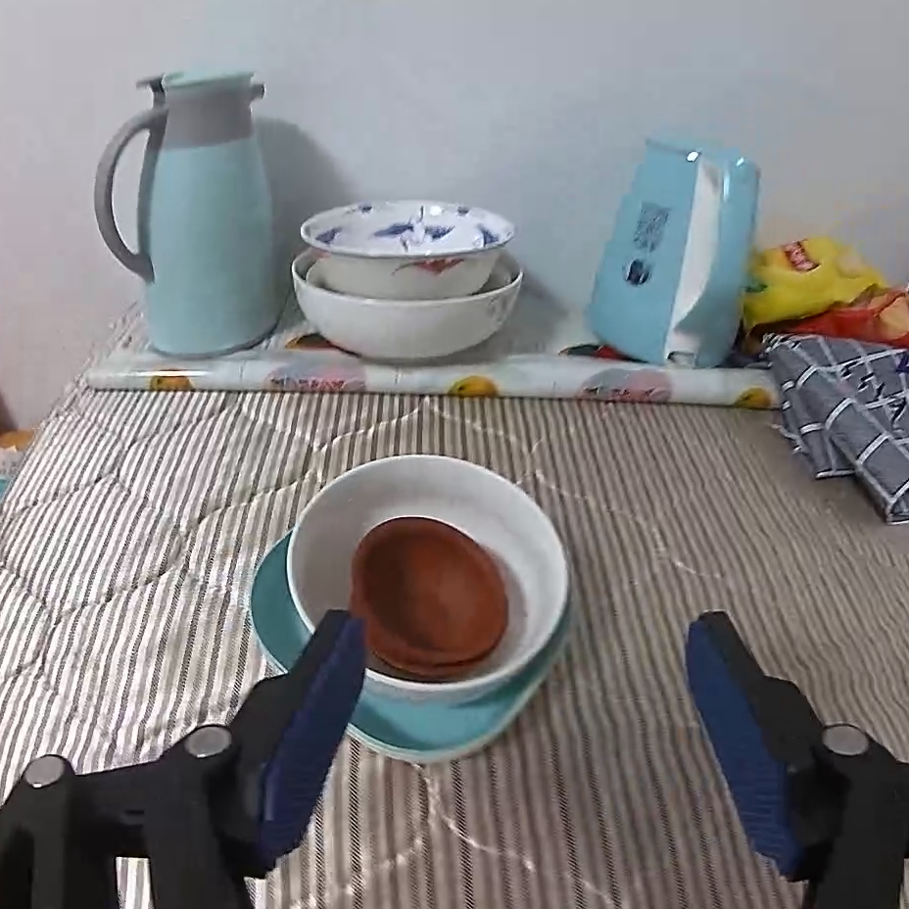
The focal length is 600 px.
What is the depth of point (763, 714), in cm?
8.1
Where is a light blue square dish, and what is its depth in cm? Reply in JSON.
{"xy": [402, 730], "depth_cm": 23.9}
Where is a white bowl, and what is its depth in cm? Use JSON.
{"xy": [369, 327], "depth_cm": 42.4}
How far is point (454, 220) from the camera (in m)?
0.538
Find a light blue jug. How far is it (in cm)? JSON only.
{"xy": [212, 257], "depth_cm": 41.6}
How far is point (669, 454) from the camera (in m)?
0.456
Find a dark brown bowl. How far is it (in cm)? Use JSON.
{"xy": [429, 598], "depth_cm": 26.2}
